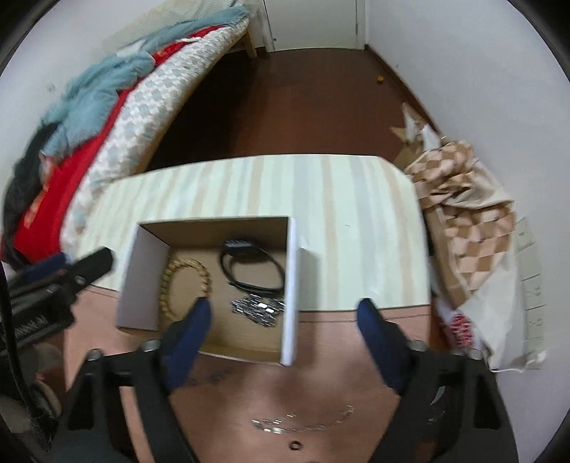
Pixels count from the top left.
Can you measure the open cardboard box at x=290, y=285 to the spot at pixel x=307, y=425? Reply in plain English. Just about 0.161 m.
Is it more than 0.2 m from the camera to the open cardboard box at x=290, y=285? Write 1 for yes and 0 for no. 0
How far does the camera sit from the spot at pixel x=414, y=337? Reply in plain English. 0.190 m.
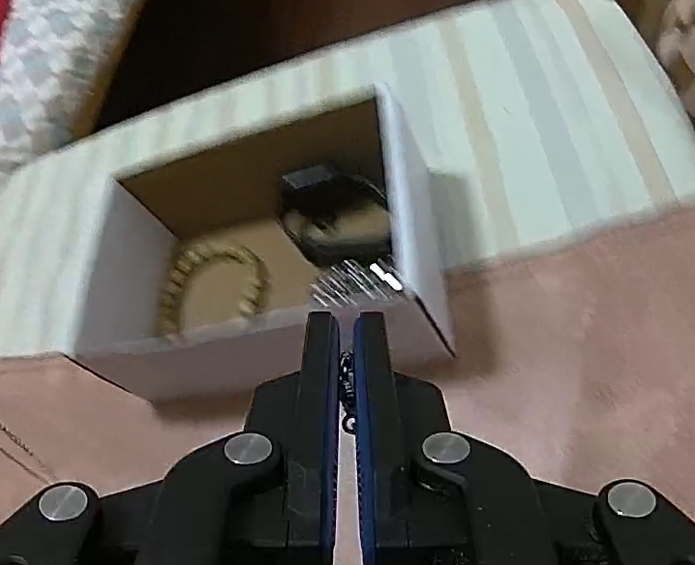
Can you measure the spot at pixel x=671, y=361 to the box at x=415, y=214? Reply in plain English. Just about 0.135 m.
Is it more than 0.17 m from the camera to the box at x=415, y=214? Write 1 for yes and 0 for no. 1
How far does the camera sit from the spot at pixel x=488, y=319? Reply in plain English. 0.284 m.
